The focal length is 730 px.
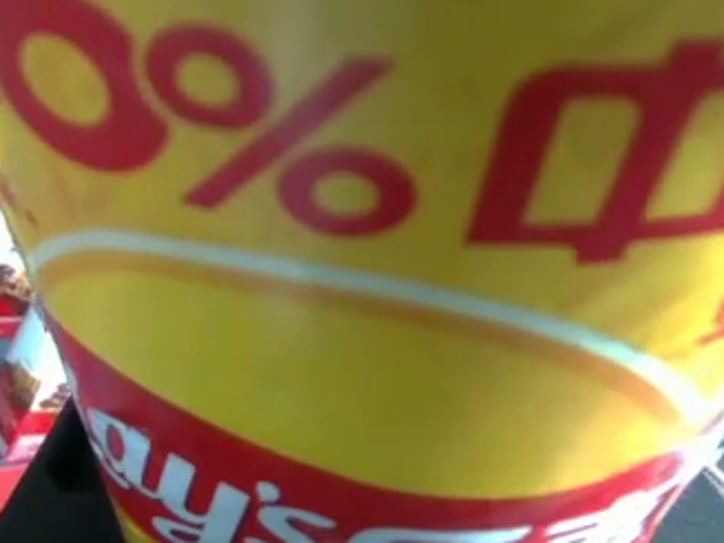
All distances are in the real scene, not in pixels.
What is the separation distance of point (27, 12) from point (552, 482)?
4.6 cm

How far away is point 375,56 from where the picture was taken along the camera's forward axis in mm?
36

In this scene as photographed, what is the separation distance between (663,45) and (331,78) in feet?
0.052

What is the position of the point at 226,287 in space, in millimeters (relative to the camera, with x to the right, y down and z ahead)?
(-9, 1, 45)

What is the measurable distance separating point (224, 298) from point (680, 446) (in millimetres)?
37

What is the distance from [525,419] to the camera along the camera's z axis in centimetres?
5.1

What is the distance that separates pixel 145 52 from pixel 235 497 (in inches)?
1.42

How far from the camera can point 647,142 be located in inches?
1.54

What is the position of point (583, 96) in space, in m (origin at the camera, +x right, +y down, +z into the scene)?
(0.011, -0.009, 0.037)

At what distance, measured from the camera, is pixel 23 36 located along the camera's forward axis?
0.039m

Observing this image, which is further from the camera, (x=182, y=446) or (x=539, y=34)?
(x=182, y=446)

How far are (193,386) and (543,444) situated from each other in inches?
0.98

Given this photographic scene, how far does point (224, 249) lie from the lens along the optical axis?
44 mm

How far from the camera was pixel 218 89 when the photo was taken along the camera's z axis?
0.038 metres

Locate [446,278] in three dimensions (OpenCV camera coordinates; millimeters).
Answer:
(5, 0, 43)

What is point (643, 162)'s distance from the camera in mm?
40

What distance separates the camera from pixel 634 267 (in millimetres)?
44

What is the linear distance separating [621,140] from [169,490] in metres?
0.044

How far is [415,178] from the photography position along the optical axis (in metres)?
0.040
